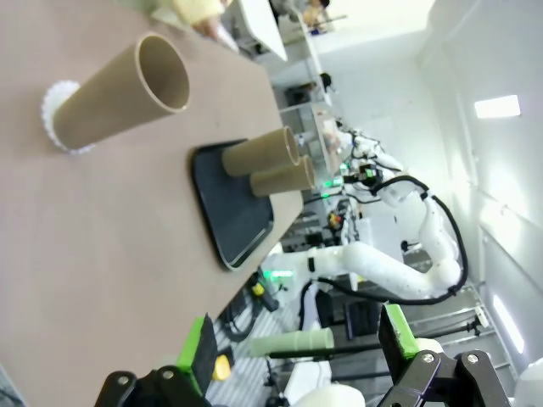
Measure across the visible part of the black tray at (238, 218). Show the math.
Actual size: about 26.0 cm
Edge pixels: (215, 144), (251, 252)
Size in pixels = sqrt((251 - 215)^2 + (252 - 144)^2) = 114 px
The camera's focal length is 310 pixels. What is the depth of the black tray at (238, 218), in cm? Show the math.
Depth = focal length * actual size / size in pixels = 310 * 26.0 / 114 = 70.7 cm
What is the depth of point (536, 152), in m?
2.115
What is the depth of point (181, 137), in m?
0.557
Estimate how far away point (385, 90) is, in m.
4.670
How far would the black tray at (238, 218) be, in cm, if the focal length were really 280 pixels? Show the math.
Depth = focal length * actual size / size in pixels = 280 * 26.0 / 114 = 63.9 cm
